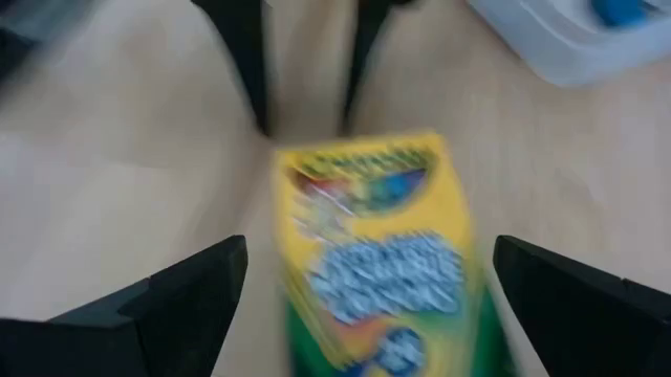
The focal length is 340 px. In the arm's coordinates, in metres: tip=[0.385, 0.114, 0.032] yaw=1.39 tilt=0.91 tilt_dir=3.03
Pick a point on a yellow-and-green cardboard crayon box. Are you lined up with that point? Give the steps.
Yellow-and-green cardboard crayon box: pixel (392, 313)
Spot straight below the gripper: (369, 262)
Error right in the picture ~ 0.007 m
Error up in the picture ~ -0.017 m
Picture right, in the arm's axes = (cos(yaw), sin(yaw)) = (cos(1.39), sin(1.39)) = (0.180, 0.984)
Picture up, in the arm's axes = (-sin(yaw), cos(yaw)) = (-0.984, 0.180)
Move = error right * picture right + error up * picture up = 0.007 * (0.180, 0.984) + (-0.017) * (-0.984, 0.180) = (0.018, 0.004) m
New position = tip + move = (0.385, 0.114) + (0.018, 0.004) = (0.403, 0.118) m
Distance to move = sqrt(0.018**2 + 0.004**2) = 0.018 m
Lined up (within 0.02 m)? 0.018 < 0.02, so yes
